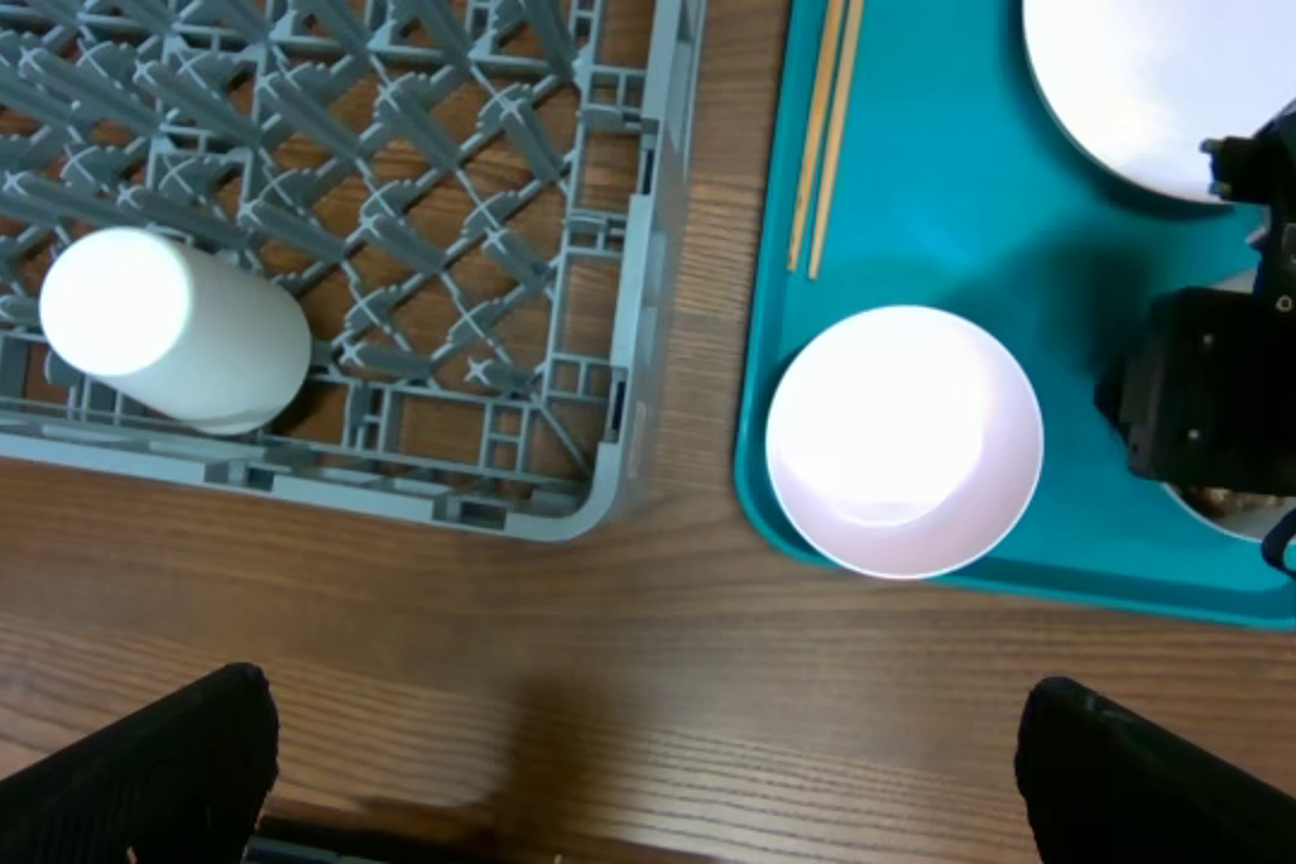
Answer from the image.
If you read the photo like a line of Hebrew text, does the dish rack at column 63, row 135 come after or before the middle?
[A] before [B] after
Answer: [B]
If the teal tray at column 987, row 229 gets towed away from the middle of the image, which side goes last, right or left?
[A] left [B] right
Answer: [A]
